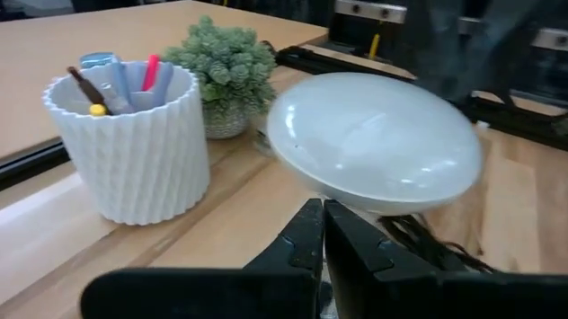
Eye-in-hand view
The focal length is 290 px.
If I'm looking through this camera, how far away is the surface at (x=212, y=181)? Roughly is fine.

336 mm

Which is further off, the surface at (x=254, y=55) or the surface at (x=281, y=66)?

The surface at (x=281, y=66)

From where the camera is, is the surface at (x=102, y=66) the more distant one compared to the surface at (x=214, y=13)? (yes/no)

No

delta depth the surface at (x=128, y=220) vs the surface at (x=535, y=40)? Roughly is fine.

109 mm

